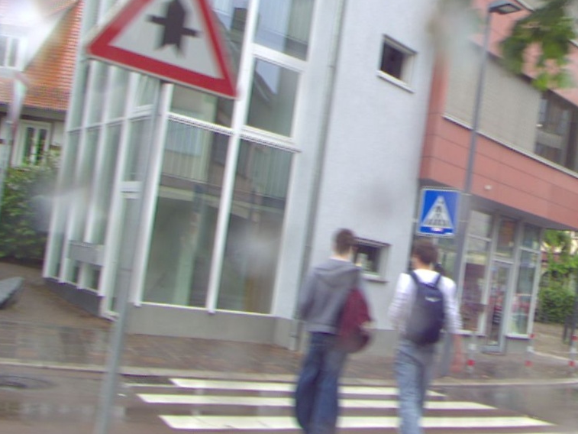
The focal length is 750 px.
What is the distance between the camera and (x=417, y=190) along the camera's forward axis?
48.2ft

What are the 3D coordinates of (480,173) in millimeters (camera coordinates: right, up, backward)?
(4004, 905, -15490)

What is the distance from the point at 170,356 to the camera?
431 inches

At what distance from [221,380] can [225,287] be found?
6.16 metres

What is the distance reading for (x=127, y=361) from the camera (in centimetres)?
1005

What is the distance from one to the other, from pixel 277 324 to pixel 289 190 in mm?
2322

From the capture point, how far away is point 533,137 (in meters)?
16.9

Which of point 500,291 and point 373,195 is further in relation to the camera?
point 500,291

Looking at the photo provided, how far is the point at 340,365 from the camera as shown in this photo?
20.2 feet

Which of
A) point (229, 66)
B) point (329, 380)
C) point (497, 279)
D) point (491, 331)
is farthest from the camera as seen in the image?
point (491, 331)

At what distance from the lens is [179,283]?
14.3 m

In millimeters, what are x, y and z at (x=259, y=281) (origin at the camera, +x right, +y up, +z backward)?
(-535, -1214, -15033)

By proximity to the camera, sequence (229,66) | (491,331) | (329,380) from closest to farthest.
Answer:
(229,66) → (329,380) → (491,331)

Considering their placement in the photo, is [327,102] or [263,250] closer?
[327,102]

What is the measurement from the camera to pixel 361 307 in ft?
20.0

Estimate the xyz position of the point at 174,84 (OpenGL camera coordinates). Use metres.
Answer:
(-0.58, 0.67, -4.23)

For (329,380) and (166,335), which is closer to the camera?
(329,380)

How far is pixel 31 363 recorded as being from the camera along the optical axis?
9.12 m

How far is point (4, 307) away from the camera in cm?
1294

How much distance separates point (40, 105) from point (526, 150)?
1420 centimetres

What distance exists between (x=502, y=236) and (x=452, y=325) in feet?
40.5

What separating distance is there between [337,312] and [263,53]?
97.5 inches

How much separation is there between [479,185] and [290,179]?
13.7ft
